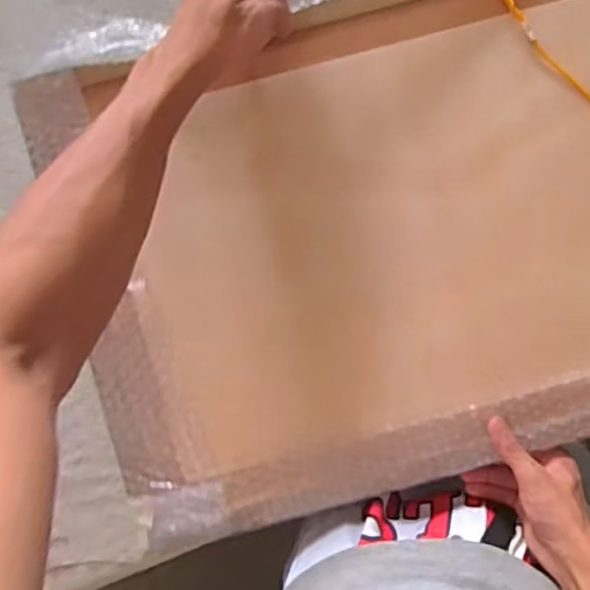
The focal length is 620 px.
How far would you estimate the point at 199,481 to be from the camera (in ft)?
1.877

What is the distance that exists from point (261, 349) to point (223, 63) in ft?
0.779

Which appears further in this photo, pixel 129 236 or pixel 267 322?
pixel 267 322

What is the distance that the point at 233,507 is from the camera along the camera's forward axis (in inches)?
22.28

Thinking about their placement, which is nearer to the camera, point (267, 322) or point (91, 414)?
point (267, 322)

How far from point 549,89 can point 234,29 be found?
25.0 cm

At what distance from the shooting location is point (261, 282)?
54.7cm

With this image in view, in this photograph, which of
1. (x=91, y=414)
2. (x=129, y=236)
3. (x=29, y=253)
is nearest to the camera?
(x=29, y=253)

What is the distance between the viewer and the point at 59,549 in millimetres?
639

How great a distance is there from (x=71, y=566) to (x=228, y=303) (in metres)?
0.278

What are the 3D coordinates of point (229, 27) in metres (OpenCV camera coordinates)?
(-0.040, -0.185, 0.426)

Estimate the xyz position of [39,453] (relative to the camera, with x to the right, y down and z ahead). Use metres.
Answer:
(-0.097, 0.061, 0.295)

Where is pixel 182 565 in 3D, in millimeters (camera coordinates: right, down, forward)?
(-223, 611, 1617)

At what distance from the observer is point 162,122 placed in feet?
1.362

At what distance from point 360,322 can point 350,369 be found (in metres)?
0.041

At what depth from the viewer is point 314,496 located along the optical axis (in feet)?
1.815

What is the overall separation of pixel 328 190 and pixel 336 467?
0.233 meters

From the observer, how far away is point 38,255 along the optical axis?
35.2cm

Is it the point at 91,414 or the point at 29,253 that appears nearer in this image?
the point at 29,253

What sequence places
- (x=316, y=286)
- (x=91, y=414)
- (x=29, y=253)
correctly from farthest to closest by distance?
1. (x=91, y=414)
2. (x=316, y=286)
3. (x=29, y=253)

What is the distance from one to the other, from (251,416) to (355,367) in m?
0.096

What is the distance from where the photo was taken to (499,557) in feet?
1.592

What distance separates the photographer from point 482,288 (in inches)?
19.74
